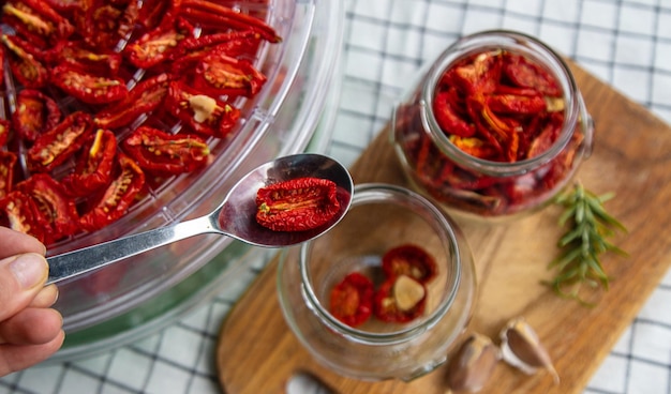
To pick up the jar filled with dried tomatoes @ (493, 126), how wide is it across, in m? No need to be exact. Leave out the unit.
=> 0.10
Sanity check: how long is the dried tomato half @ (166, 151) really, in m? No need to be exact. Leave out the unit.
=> 0.04
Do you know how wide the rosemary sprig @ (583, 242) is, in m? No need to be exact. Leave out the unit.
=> 0.04
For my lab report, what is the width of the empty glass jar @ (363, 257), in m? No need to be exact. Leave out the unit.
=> 0.10
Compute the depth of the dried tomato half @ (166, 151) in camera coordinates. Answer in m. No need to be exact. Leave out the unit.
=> 0.59
